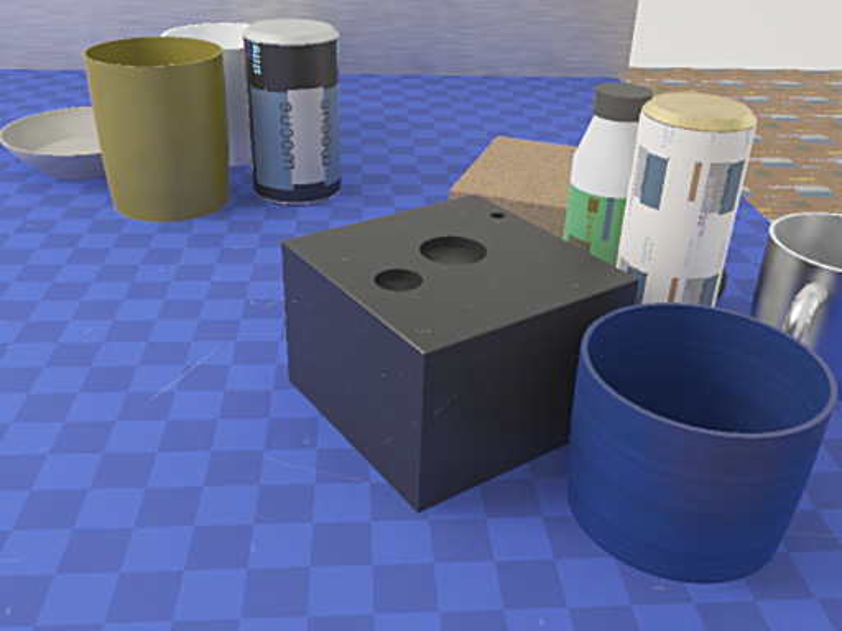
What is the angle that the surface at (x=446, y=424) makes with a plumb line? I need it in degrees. 0 deg
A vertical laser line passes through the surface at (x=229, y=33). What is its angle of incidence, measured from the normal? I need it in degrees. 83 deg
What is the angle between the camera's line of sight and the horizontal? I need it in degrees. 30 deg
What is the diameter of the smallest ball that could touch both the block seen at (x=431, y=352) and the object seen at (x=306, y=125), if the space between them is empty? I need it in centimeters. 19.1 centimeters
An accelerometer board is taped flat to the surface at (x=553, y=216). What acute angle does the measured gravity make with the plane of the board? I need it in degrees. 1 deg
